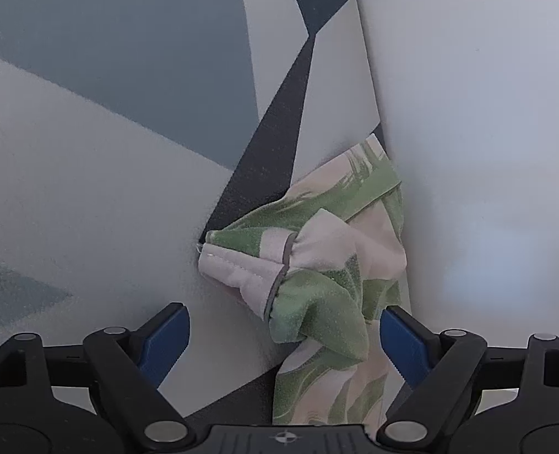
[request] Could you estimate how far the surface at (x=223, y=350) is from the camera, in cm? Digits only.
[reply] 19.8
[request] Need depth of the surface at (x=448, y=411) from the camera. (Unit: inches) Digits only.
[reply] 2.6
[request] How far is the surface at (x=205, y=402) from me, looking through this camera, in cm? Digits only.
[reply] 18.8
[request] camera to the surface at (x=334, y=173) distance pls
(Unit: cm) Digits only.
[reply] 25.1
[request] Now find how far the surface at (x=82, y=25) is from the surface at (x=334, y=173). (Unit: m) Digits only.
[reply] 0.169
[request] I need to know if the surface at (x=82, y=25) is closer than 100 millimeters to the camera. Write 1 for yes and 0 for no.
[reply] 0
